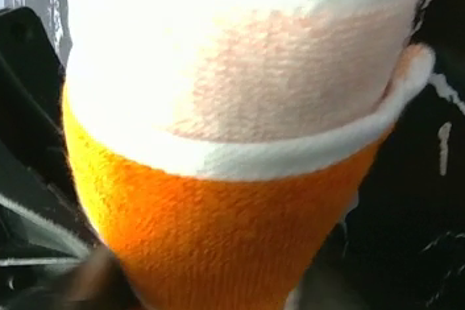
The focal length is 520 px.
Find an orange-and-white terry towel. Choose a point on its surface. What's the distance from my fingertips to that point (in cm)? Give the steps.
Where the fingertips would meet: at (213, 238), depth ~ 14.9 cm
Orange-and-white terry towel: at (236, 89), depth ~ 7.6 cm
Forward = object depth - fingertip depth = 7.6 - 14.9 = -7.3 cm
Right of the fingertips ~ 0.4 cm
Down from the fingertips ~ -3.1 cm
Distance = sqrt(forward**2 + right**2 + down**2) = sqrt((-7.3)**2 + 0.4**2 + (-3.1)**2) = 7.9 cm
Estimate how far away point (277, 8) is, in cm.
6.9
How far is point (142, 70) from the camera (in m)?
0.08
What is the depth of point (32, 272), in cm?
19.6
